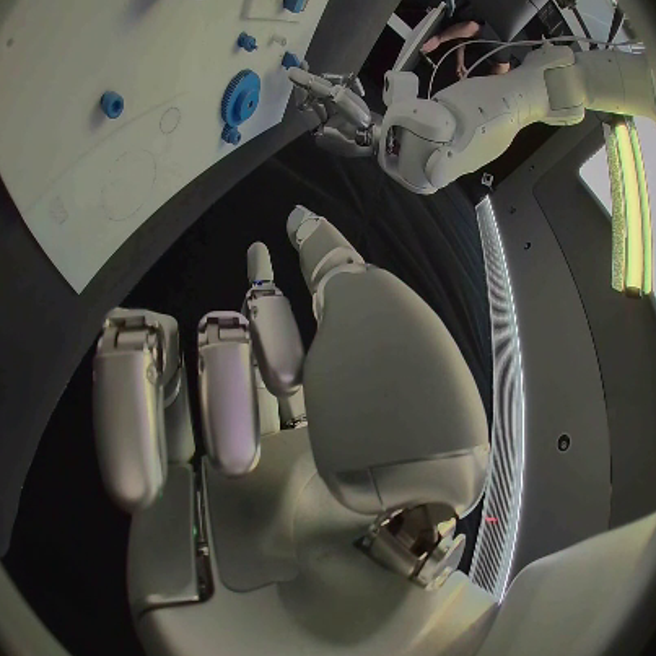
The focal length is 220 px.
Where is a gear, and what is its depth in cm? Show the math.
Location: (240, 95)
Endpoints: (228, 124), (254, 71)
Span in pixels = √((254 - 228)² + (124 - 71)²) = 59 px
Physical span ≈ 6.0 cm
Distance = focal length · physical span / span in pixels = 220 · 6.0 / 59 = 22.4 cm
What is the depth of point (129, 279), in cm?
23.9
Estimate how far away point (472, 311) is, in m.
1.249
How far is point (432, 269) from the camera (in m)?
1.106
